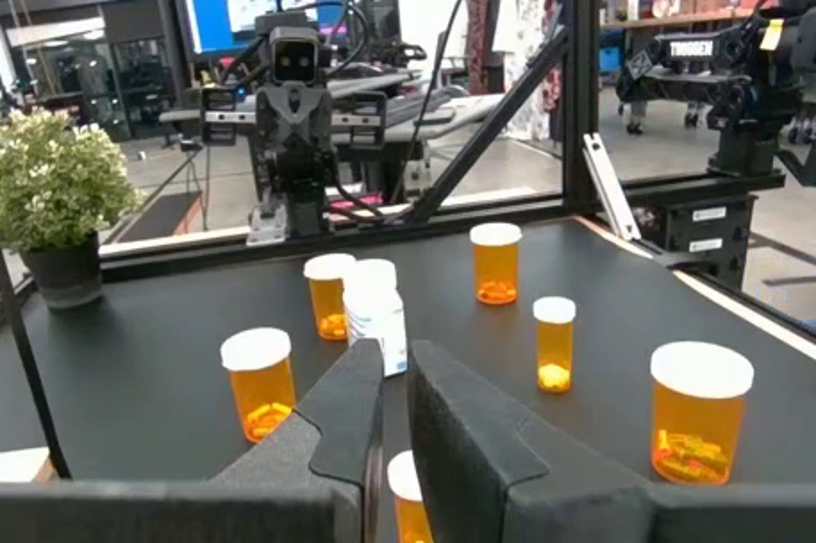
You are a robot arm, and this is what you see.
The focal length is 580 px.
<question>To make the centring error on the cap near (x=256, y=347) worse, should the camera be rotated left or right?
(A) left
(B) right</question>
<answer>(B)</answer>
<question>If someone wants to set a spoon beside the cap near (x=256, y=347) on the side opposite the gripper, which side, left or right, in the camera's view should they use?
(A) right
(B) left</question>
<answer>(B)</answer>
